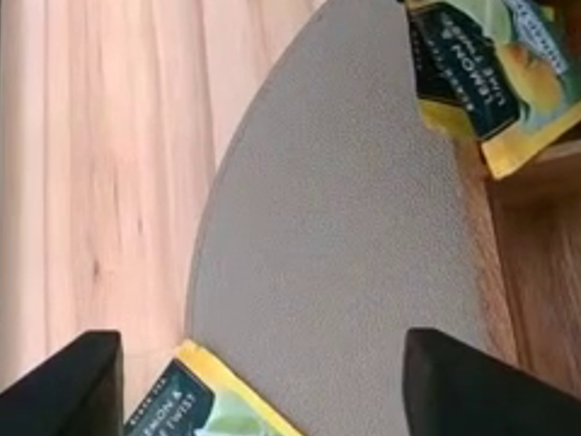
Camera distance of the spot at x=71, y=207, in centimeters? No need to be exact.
approx. 38 cm
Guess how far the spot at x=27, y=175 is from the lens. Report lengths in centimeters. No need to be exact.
approx. 40 cm
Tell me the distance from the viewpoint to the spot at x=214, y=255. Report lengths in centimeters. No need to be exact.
approx. 34 cm
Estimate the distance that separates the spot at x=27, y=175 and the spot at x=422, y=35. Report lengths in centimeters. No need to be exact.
approx. 23 cm
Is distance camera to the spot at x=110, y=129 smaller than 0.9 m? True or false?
true
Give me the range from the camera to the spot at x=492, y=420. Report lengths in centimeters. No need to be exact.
approx. 8 cm
